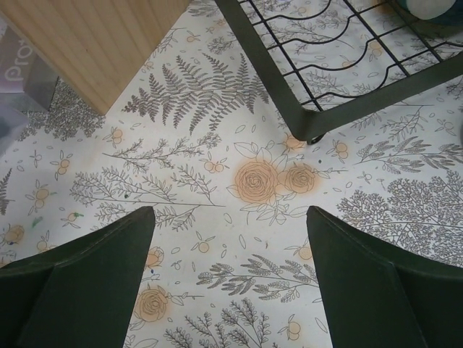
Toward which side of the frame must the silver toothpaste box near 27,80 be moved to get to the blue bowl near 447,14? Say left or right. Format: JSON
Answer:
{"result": "right"}
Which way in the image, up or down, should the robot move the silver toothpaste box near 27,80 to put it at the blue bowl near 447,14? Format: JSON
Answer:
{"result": "up"}
